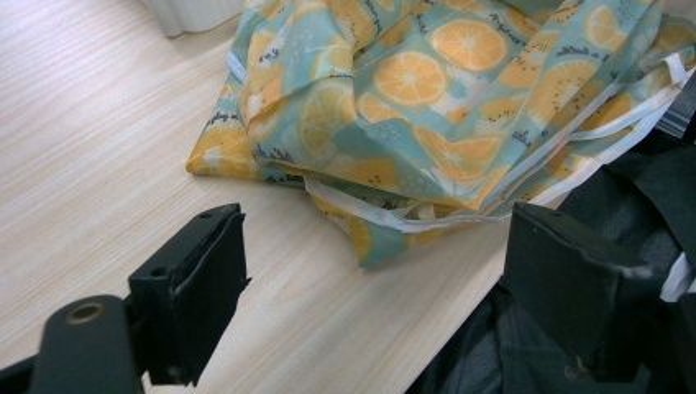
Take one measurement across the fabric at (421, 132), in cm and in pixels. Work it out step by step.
Real span: about 25.0 cm
Opposite edges: (204, 132), (645, 132)
Span in pixels = 645 - 204 = 441 px
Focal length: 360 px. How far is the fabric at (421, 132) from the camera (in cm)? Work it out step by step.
Distance from the camera = focal length * real span / span in pixels = 360 * 25.0 / 441 = 20.4 cm
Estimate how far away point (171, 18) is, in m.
0.239
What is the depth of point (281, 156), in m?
0.139
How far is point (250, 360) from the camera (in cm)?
15.3
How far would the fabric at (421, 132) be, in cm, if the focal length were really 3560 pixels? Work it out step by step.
Distance from the camera = focal length * real span / span in pixels = 3560 * 25.0 / 441 = 201.8 cm
